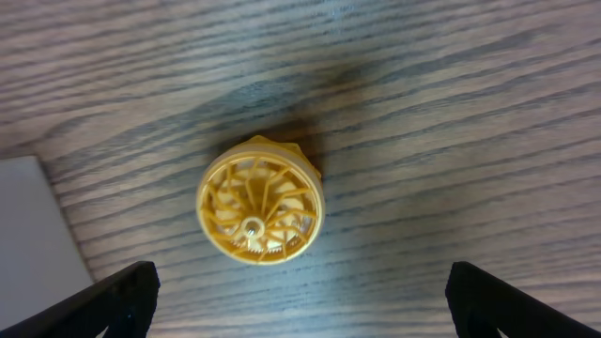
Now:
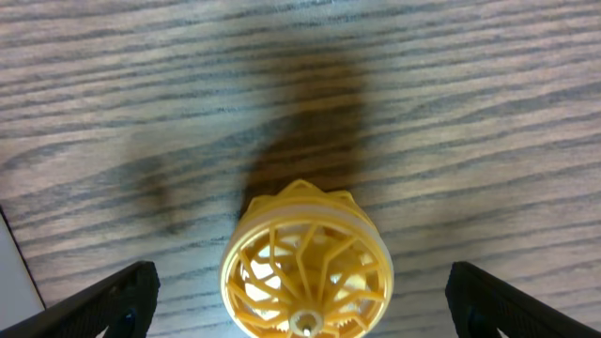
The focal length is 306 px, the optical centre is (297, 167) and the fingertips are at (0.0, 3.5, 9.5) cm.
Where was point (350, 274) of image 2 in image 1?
[287, 196]
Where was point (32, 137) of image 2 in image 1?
[62, 113]
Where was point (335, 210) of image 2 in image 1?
[275, 150]
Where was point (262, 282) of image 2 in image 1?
[226, 206]
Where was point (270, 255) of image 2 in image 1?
[228, 185]
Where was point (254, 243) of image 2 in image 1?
[218, 177]
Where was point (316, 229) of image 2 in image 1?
[259, 163]
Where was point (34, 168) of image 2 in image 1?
[65, 136]
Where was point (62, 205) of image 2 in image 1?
[86, 164]
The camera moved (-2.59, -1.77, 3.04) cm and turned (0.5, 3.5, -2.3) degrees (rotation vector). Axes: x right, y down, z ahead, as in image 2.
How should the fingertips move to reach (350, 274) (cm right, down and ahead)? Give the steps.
Same point in image 1: (287, 196)
Lens distortion: small
With the camera's turn undone = (287, 196) rotated by (-0.5, -3.5, 2.3) degrees = (267, 198)
Shift in x = 267 - 350 = -83 px
Pixels from centre = 267 - 297 = -30 px
Depth = (focal length × move right - pixels from centre × move ahead) / shift = (306 × (-2.59) - (-30) × 3.04) / (-83) = (-792.54 - (-91.2)) / (-83) = -701.34 / (-83) = 8.4 cm
Right of the camera = (x - centre x) × depth / focal length = (350 - 297) × 8.4 / 306 = 1.5 cm
Down from the camera = (y - centre y) × depth / focal length = (274 - 167) × 8.4 / 306 = 2.9 cm
From the fingertips = (right, down, depth) - fingertips = (1.5, 2.9, 8.4) - (0.0, 3.5, 9.5) = (1.5, -0.6, -1.1) cm
Would closing now pinch that exact spot? yes
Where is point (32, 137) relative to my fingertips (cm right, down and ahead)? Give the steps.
Same point in image 1: (62, 113)
Lens distortion: small
With the camera's turn undone = (62, 113) rotated by (-0.5, -3.5, 2.3) degrees = (34, 103)
Shift in y = 103 - 137 = -34 px
Pixels from centre = 103 - 167 = -64 px
Depth = (focal length × move down - pixels from centre × move ahead) / shift = (306 × (-1.77) - (-64) × 3.04) / (-34) = (-541.62 - (-194.56)) / (-34) = -347.06 / (-34) = 10.2 cm
Right of the camera ≈ -9.0 cm
Down from the camera ≈ -1.0 cm
From the fingertips = (right, down, depth) - fingertips = (-9.0, -1.0, 10.2) - (0.0, 3.5, 9.5) = (-9.0, -4.5, 0.7) cm
Would closing now pinch that exact spot? no
